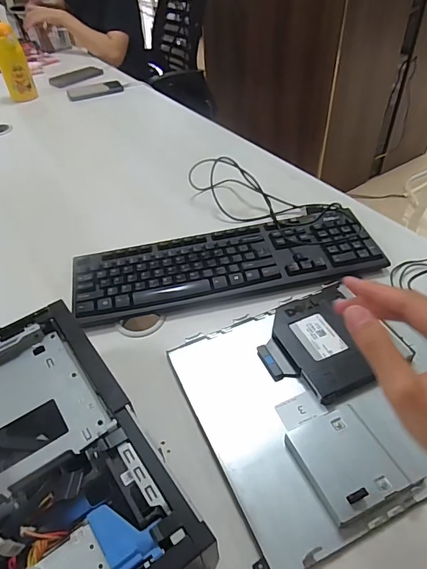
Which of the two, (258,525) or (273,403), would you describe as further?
(273,403)

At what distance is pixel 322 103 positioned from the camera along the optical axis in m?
1.79

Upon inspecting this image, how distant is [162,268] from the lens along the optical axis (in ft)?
1.89

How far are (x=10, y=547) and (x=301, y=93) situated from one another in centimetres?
199.4

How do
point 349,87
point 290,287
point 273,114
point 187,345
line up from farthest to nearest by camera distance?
point 273,114 → point 349,87 → point 290,287 → point 187,345

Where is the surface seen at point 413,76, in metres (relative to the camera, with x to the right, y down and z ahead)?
(0.958, -0.996, 1.973)

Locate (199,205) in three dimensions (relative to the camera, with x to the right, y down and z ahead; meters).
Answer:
(-0.026, -0.142, 0.737)

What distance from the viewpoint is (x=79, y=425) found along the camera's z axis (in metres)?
0.35

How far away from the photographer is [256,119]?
2150 mm

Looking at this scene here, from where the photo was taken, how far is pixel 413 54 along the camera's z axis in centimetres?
191.6

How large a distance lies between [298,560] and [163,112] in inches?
39.46

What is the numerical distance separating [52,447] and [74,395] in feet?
0.17

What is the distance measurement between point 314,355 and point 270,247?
19.3 cm

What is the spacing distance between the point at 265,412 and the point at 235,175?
1.369 ft

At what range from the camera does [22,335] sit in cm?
41.2

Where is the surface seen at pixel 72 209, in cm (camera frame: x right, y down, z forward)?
(-27.9, -14.7, 80.3)

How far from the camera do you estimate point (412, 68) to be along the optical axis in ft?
6.41

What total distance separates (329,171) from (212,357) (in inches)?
67.61

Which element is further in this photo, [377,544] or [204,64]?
[204,64]

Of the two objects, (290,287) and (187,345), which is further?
(290,287)

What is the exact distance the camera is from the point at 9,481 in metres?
0.31

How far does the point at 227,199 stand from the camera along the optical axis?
29.02 inches

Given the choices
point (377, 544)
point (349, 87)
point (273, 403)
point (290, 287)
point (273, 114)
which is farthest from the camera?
point (273, 114)
